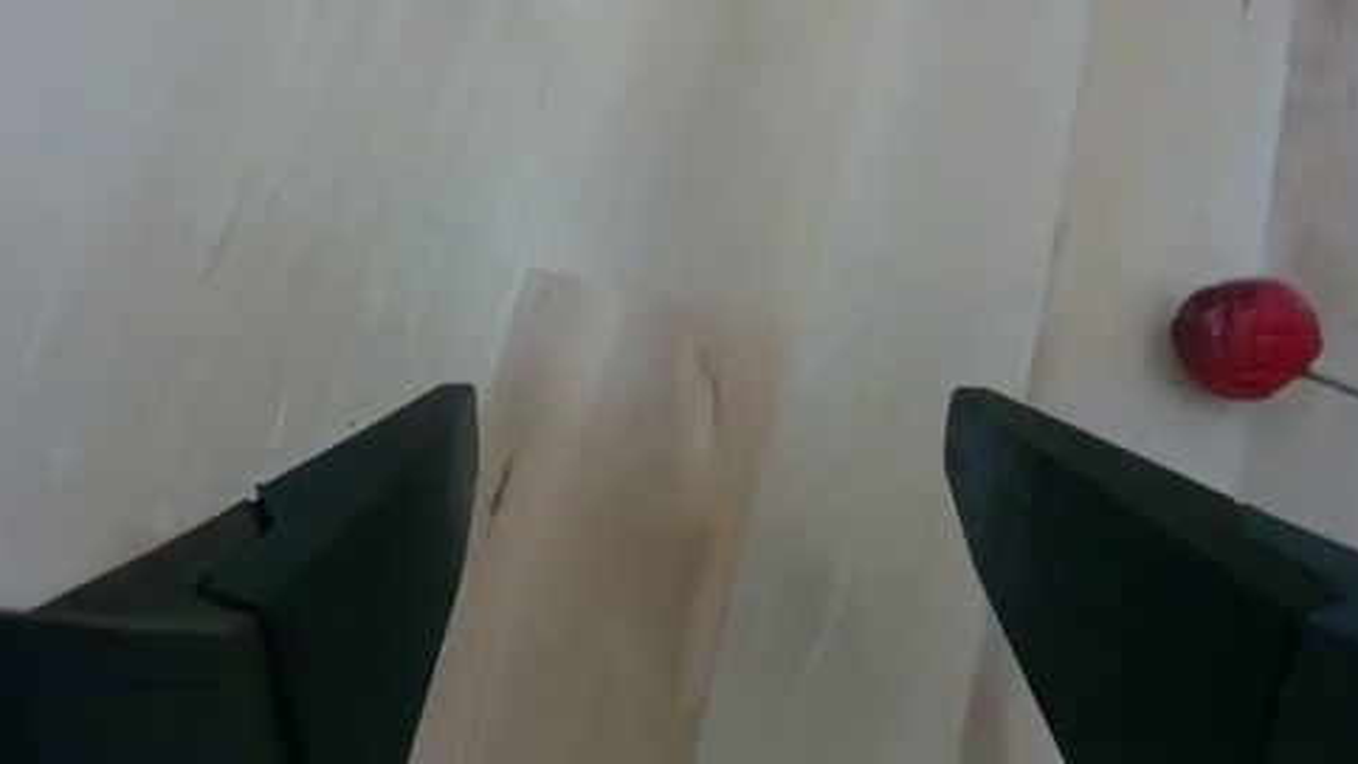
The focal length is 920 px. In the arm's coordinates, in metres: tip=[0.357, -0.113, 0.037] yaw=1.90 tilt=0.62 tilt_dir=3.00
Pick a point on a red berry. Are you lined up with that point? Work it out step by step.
Red berry: pixel (1249, 342)
Going straight down, the gripper lands at: (642, 429)
Error right in the picture ≈ 0.102 m
Error up in the picture ≈ 0.014 m
Picture right, in the arm's axes = (cos(yaw), sin(yaw)) = (cos(1.90), sin(1.90)) = (-0.323, 0.946)
Picture up, in the arm's axes = (-sin(yaw), cos(yaw)) = (-0.946, -0.323)
Move = error right × picture right + error up × picture up = 0.102 × (-0.323, 0.946) + 0.014 × (-0.946, -0.323) = (-0.046, 0.092) m
Goal = tip + move = (0.357, -0.113) + (-0.046, 0.092) = (0.311, -0.021) m
Length of the move = √((-0.046)² + 0.092²) = 0.103 m
Lined up (within 0.02 m)? 0.103 ≥ 0.02, so no
